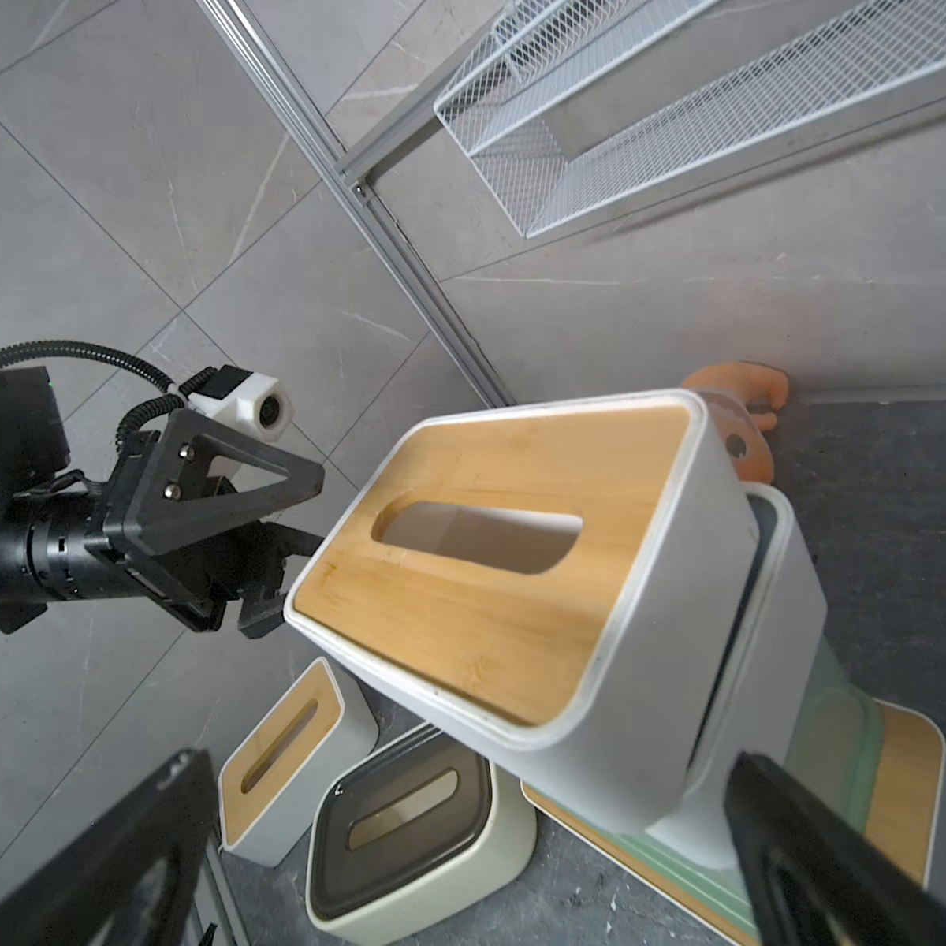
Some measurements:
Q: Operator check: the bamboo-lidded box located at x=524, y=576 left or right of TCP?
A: Right, I think.
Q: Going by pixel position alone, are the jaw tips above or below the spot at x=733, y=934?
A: In the shot, the jaw tips are above the spot at x=733, y=934.
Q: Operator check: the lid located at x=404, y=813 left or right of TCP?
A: Left, I think.
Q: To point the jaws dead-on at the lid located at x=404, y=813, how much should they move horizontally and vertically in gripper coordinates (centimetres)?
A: It's 6.4 centimetres to the left and 34.5 centimetres down.
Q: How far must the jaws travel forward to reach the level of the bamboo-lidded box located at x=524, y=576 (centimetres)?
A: Approximately 7.9 centimetres.
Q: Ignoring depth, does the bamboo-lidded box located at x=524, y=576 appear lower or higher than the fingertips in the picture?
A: In the picture, the bamboo-lidded box located at x=524, y=576 appears higher than the fingertips.
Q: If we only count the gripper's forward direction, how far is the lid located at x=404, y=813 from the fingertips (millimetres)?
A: Approx. 215 millimetres.
